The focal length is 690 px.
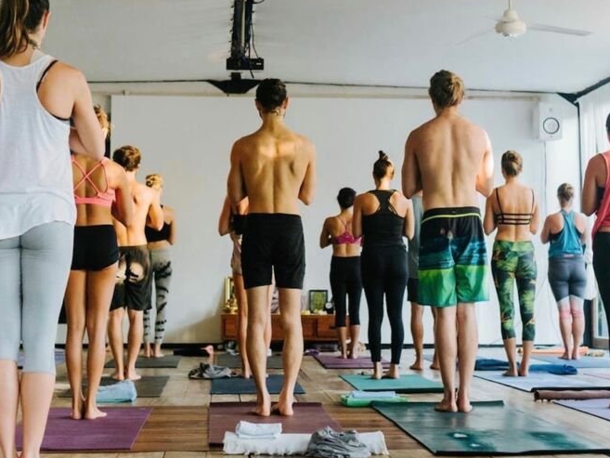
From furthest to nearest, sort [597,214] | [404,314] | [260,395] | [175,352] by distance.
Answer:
[404,314], [175,352], [597,214], [260,395]

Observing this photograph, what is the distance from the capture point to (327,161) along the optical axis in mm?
9506

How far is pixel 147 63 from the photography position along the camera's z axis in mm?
8432

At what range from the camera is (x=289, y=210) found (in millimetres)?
3583

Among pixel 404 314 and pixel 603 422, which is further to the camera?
pixel 404 314

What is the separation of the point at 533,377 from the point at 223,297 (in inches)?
178

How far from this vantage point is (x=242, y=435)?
9.11ft

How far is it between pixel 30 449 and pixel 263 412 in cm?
152

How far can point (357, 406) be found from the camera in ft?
12.7

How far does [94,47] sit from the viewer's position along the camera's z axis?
7.75m

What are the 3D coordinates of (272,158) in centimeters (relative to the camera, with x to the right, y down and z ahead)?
(-17, -36, 357)

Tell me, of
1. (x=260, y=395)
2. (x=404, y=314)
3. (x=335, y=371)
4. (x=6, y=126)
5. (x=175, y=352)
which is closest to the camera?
(x=6, y=126)

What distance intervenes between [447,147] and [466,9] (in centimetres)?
359

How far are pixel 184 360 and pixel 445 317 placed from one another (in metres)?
3.90

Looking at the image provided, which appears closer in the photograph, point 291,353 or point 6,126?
point 6,126

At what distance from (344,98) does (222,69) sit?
1.80m

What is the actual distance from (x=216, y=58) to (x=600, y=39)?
13.9 feet

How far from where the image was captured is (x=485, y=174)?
3979 millimetres

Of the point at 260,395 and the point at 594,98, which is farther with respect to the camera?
the point at 594,98

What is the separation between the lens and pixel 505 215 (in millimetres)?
5672

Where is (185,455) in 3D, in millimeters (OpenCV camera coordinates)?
(-466, 884, 2621)

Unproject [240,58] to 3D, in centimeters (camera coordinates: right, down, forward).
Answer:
(-67, -175, 716)

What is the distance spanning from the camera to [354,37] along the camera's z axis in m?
7.75
